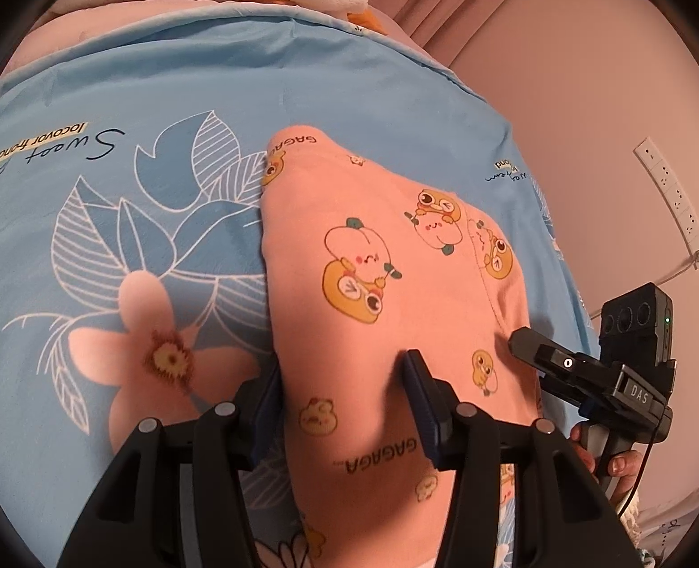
- Looking at this photo, is the small pink garment seen at (373, 286) or the printed flower seen at (167, 353) farther from where the picture was taken?
= small pink garment
- Judging by depth only, is the surface at (397, 178) nearer to the viewer than the surface at (467, 346)?
= No
- Give the 3D distance separating the printed flower seen at (167, 353) and the small pink garment seen at (373, 286). I need it in mm. Leave out the unit.
= 91
- What is the depth value of the surface at (134, 339) in mm? Leave out the unit.
= 83
- Would the surface at (265, 407) be more than 30 millimeters from the camera in this shot?
= Yes
